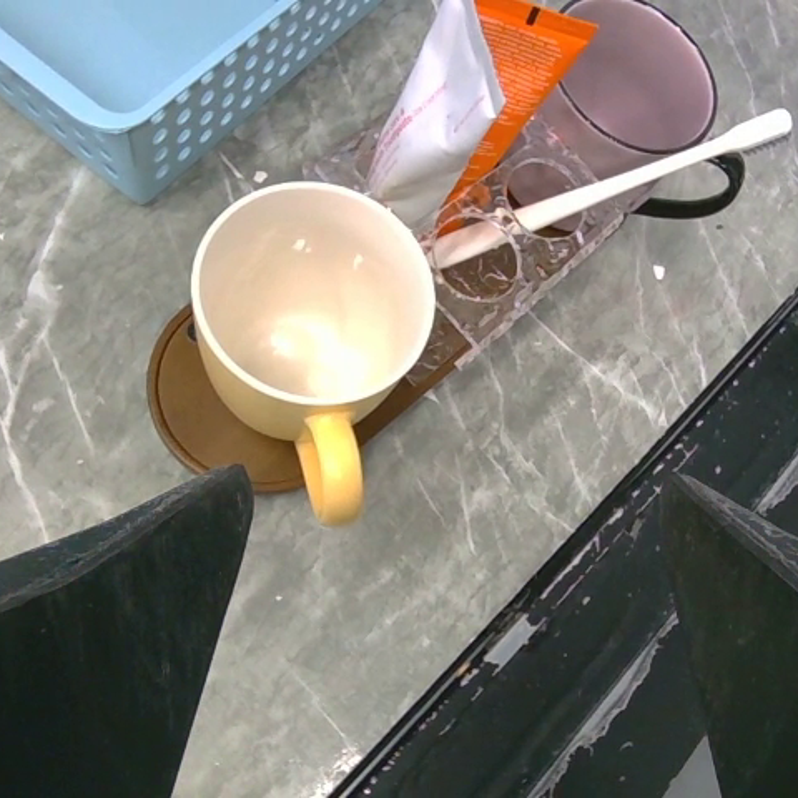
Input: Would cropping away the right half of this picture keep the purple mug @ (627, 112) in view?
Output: no
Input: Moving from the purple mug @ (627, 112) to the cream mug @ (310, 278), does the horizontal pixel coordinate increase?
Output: no
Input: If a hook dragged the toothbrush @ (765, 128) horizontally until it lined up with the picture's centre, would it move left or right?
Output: left
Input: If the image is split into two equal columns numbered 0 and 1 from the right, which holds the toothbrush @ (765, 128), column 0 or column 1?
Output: column 0
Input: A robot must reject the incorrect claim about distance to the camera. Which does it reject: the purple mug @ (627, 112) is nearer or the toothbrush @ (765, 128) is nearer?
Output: the purple mug is nearer
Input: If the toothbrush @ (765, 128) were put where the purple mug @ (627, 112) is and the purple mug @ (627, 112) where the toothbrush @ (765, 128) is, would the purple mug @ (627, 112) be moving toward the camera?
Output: yes
